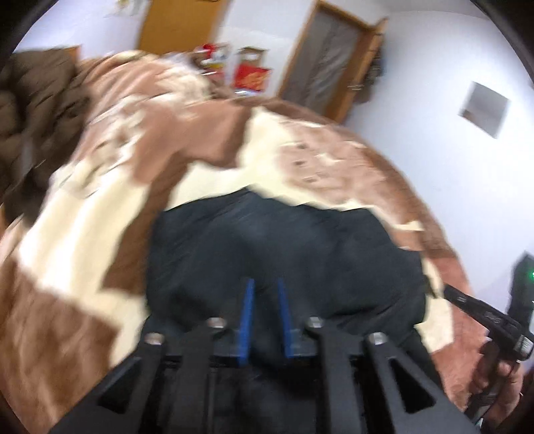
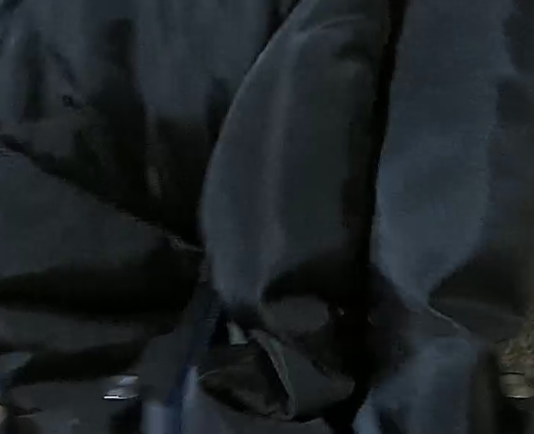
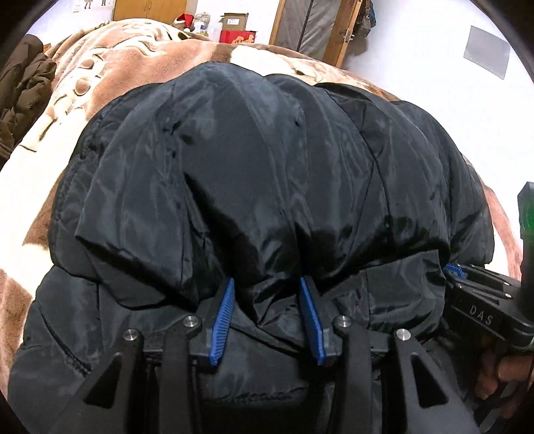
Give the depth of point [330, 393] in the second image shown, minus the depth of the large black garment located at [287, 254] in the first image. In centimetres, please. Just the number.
-17.6
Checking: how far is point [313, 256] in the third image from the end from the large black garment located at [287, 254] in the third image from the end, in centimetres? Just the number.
3.9
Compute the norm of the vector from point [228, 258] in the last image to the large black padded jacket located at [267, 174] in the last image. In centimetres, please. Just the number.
4.5
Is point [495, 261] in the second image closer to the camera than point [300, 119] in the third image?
yes
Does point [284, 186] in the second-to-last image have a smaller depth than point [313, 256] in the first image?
yes
